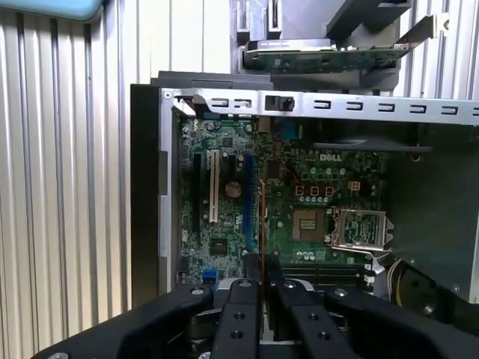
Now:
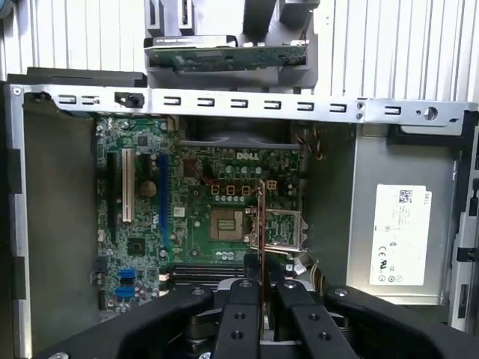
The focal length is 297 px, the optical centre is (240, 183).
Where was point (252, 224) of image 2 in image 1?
[334, 224]
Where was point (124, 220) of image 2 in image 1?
[211, 220]
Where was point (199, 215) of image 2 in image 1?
[281, 216]
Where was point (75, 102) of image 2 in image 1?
[227, 105]
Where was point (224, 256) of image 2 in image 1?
[305, 256]
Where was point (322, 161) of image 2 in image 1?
[418, 162]
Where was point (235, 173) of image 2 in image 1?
[318, 174]
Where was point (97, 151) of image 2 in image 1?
[182, 152]
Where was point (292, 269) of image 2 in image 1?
[370, 269]
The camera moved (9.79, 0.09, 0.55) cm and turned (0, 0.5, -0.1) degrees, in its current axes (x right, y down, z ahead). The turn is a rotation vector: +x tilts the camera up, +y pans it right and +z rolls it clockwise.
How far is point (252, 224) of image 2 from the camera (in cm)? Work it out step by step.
In image 1: (334, 224)
Lens distortion: small
Corrected for the turn = (334, 224) rotated by (0, -0.5, 0.1) degrees = (331, 224)
Disparity in x = 331 - 252 = 79 px
Pixels from centre = 331 - 240 = 91 px
Depth = (focal length * move right - pixels from centre * move ahead) / disparity = (297 * 9.79 - 91 * 0.55) / 79 = (2907.63 - 50.05) / 79 = 2857.58 / 79 = 36.2 cm
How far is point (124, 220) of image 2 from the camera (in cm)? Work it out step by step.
In image 1: (211, 220)
Lens distortion: small
Corrected for the turn = (211, 220) rotated by (0, -0.5, 0.1) degrees = (208, 220)
Disparity in x = 208 - 124 = 84 px
Pixels from centre = 208 - 240 = -32 px
Depth = (focal length * move right - pixels from centre * move ahead) / disparity = (297 * 9.79 - (-32) * 0.55) / 84 = (2907.63 - (-17.6)) / 84 = 2925.23 / 84 = 34.8 cm
